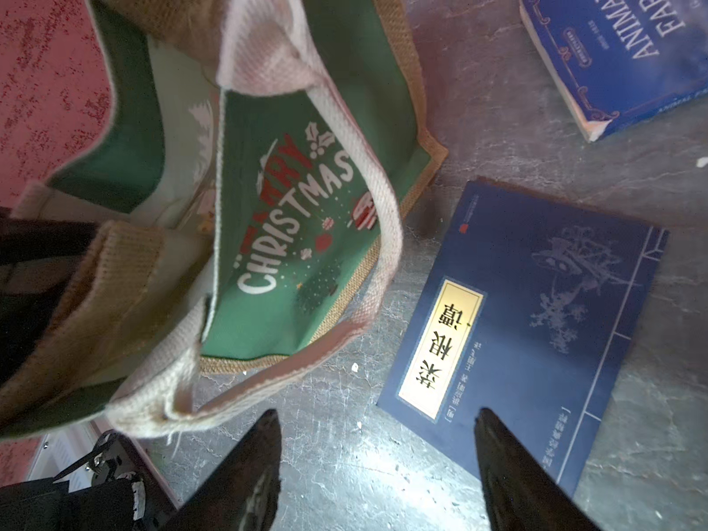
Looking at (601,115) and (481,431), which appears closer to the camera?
(481,431)

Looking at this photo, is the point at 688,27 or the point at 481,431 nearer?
the point at 481,431

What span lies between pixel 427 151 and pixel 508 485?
0.261m

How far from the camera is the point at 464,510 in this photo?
202 mm

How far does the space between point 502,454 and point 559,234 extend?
0.191 meters

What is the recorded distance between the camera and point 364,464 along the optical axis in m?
0.248

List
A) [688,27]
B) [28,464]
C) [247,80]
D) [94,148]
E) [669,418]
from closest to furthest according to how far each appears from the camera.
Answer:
[247,80] < [94,148] < [669,418] < [688,27] < [28,464]

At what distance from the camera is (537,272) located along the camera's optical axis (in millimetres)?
211

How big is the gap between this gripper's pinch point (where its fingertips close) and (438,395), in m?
0.150

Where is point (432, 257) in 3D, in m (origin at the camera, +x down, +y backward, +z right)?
(-0.007, -0.258, 0.070)

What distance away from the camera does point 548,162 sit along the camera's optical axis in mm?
226

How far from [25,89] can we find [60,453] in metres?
0.512

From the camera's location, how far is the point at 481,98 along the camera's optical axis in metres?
0.270

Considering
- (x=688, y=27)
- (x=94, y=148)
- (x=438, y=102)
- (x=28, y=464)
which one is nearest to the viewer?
(x=94, y=148)

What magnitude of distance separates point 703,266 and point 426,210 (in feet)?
0.609

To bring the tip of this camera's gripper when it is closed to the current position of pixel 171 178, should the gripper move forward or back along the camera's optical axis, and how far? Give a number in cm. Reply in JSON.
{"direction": "forward", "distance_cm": 5.6}

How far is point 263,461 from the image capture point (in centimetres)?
8.4

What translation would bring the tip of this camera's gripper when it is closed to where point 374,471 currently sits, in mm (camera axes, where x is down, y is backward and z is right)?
(105, -146, 10)

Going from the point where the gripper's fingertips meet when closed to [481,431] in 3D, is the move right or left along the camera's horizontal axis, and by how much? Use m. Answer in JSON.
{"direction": "right", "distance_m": 0.032}

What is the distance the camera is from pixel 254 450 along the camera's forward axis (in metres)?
0.080

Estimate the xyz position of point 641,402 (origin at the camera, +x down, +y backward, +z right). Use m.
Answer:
(0.076, -0.167, 0.172)

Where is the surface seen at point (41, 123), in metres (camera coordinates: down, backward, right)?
(-0.191, -0.457, -0.449)

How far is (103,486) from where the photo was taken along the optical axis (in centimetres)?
36.1

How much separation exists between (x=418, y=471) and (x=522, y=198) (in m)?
0.214

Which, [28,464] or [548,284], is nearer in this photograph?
[548,284]

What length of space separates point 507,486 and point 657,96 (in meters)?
0.264

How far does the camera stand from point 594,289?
0.191 m
